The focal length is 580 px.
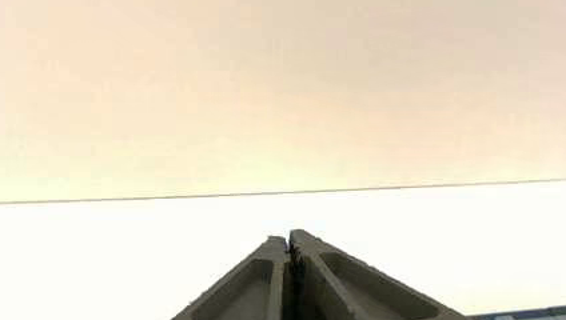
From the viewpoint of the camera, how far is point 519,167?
2.706 feet

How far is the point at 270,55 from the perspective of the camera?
0.66 metres

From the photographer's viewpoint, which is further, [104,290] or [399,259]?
[399,259]

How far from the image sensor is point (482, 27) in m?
0.70

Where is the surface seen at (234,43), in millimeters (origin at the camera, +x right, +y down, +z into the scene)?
(-55, -131, 648)

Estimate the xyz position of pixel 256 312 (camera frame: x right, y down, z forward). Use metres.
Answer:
(-0.004, 0.025, 0.093)

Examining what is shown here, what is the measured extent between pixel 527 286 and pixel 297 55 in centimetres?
36.9

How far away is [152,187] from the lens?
72.8 cm

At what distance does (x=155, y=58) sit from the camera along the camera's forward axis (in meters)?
0.64

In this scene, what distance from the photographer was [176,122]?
0.69 meters

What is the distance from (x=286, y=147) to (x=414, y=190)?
0.20 m

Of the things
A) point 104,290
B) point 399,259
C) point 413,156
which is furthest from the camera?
point 413,156

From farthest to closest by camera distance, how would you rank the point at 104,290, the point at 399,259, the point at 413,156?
the point at 413,156 → the point at 399,259 → the point at 104,290

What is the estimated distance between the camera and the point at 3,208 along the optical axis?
2.292 ft

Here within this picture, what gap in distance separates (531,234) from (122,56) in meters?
0.54

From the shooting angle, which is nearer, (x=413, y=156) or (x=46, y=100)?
(x=46, y=100)

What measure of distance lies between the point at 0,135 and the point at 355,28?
1.409 ft

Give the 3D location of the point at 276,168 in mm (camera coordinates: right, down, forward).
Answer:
(-9, 11, 747)

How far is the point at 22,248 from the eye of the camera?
2.108 ft

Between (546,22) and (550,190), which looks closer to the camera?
(546,22)

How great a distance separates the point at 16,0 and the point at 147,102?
175mm

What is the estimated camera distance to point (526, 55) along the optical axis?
2.392ft

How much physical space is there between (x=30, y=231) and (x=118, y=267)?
0.420ft
